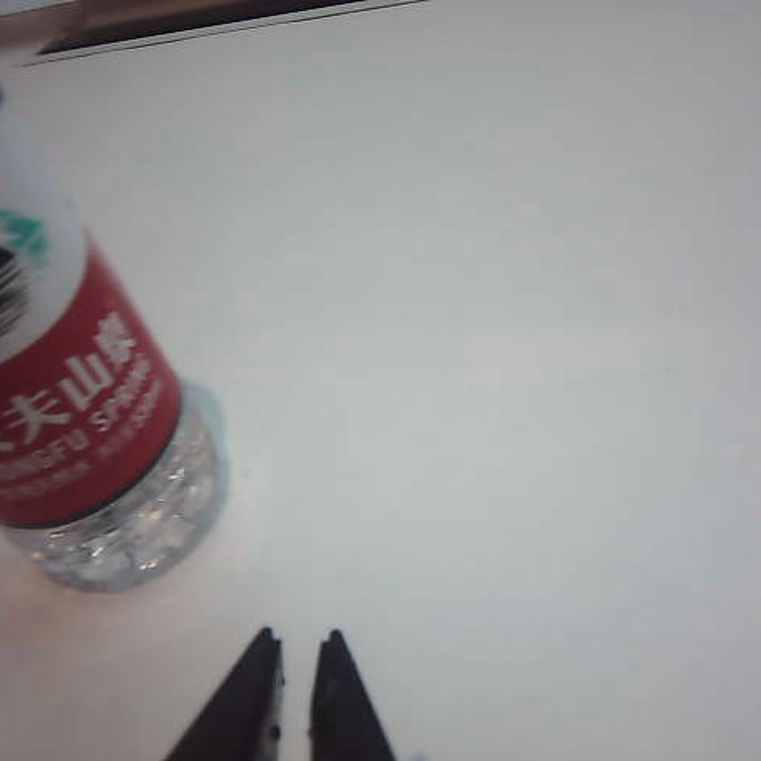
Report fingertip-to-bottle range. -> 9.5 centimeters
